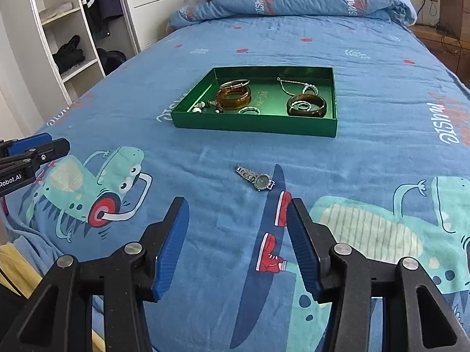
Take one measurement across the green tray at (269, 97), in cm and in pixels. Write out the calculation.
Actual span ≈ 30.8 cm
Opposite edges: (188, 93), (336, 102)
Span in pixels = sqrt((336 - 188)^2 + (102 - 93)^2) = 148 px
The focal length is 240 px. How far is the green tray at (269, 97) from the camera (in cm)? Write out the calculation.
Depth = focal length * actual span / span in pixels = 240 * 30.8 / 148 = 49.9 cm
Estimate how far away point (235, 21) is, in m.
1.300
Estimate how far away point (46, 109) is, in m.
1.199
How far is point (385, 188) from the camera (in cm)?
26.9
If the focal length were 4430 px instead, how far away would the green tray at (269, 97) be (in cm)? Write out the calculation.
Depth = focal length * actual span / span in pixels = 4430 * 30.8 / 148 = 921.9 cm
